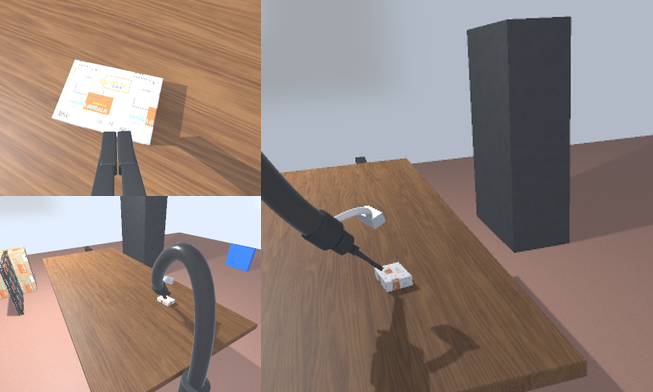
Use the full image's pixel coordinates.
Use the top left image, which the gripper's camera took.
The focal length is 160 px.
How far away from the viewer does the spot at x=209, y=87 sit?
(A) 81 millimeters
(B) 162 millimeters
B
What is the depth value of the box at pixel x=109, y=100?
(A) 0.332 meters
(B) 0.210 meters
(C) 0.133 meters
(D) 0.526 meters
C
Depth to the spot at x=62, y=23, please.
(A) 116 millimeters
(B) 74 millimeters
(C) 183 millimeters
C
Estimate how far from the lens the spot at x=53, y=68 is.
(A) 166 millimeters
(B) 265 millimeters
A
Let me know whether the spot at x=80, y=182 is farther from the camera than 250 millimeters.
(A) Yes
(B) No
B
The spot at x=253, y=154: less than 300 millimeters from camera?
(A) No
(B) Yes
B
